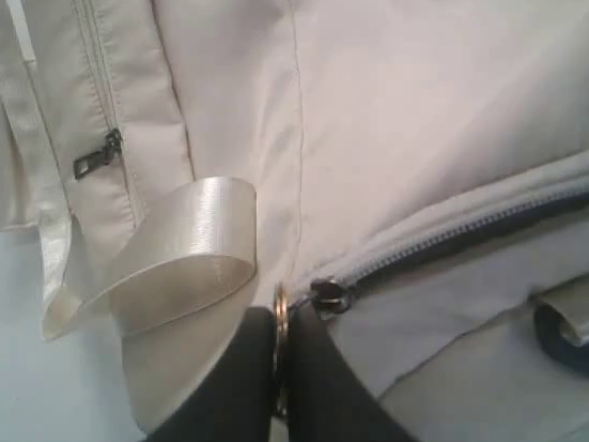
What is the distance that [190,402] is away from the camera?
7.9 centimetres

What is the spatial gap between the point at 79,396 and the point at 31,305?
0.062m

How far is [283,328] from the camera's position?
0.354ft

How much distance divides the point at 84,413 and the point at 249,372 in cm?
26.3

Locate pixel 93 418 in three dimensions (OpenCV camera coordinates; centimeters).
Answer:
(-11.7, 11.5, 30.8)

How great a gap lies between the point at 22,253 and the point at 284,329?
272 millimetres

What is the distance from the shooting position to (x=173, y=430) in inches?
2.81

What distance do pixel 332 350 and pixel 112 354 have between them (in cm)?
25.1

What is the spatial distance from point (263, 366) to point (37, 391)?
272 millimetres

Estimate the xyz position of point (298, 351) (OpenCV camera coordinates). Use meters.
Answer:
(0.001, 0.024, 0.098)

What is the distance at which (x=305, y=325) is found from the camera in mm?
108

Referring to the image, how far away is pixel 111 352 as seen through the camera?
0.316m

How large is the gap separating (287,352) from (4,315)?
0.902 ft

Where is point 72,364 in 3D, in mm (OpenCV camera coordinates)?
(-132, 85, 314)

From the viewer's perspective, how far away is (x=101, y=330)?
318 millimetres

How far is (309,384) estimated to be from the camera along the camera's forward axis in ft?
0.284

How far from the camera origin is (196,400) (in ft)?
0.262

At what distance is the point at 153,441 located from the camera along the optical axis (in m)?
0.068
